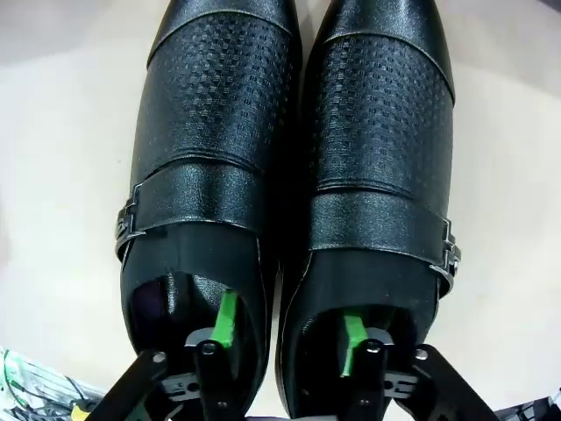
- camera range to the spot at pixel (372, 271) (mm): 98
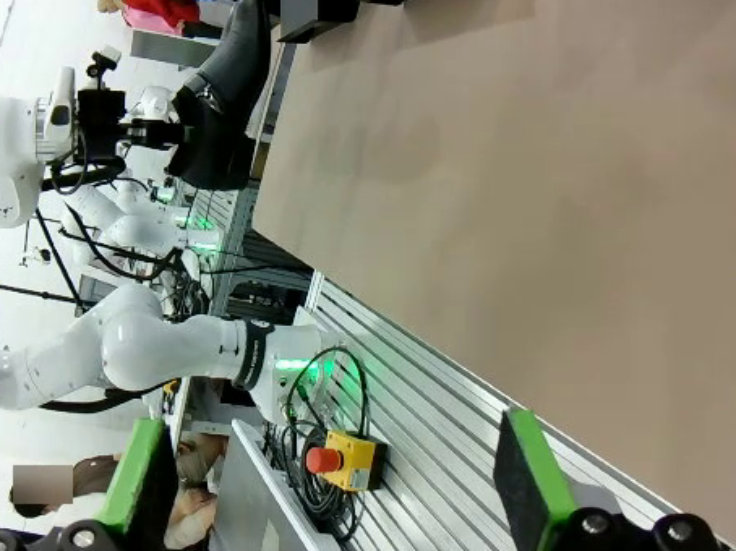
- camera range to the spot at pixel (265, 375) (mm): 1021
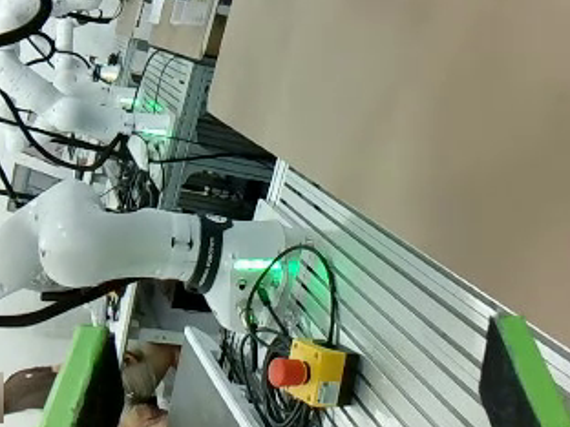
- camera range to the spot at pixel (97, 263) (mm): 925
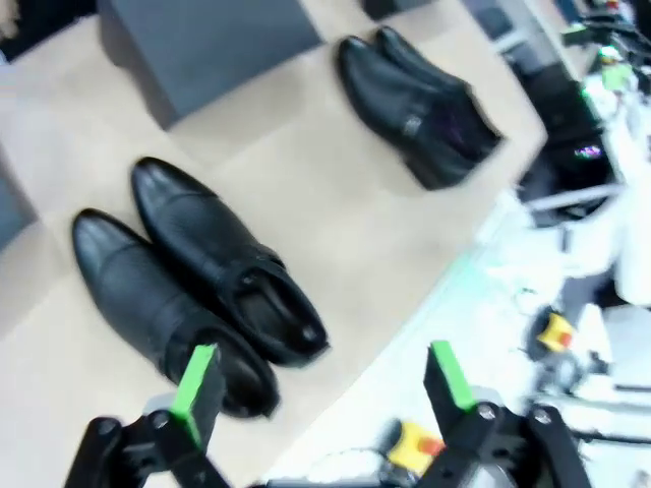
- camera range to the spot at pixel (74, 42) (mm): 336
